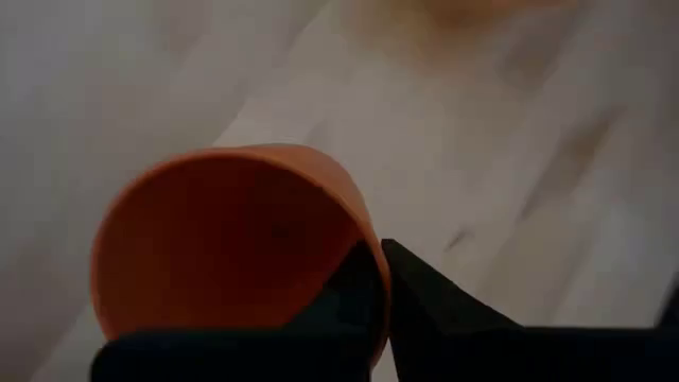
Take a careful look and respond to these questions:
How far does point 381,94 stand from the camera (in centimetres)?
24.0

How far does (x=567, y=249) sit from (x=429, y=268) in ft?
0.935

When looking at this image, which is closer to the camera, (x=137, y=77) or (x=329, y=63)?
(x=137, y=77)

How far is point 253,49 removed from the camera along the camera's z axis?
0.694 feet

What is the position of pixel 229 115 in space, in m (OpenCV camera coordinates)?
(-0.068, -0.048, 0.208)

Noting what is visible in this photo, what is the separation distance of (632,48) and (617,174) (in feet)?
0.398

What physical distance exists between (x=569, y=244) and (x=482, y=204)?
103 mm

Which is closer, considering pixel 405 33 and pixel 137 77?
pixel 137 77

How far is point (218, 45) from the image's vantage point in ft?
0.672

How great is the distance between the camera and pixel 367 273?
78 mm

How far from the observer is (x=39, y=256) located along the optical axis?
178 millimetres

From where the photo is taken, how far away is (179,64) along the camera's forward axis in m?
0.198

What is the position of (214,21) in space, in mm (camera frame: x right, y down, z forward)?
(-76, -103, 204)

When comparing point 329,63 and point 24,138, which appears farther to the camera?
point 329,63

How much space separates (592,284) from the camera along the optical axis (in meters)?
0.313

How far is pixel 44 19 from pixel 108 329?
18.5 cm

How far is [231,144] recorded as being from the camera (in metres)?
0.209
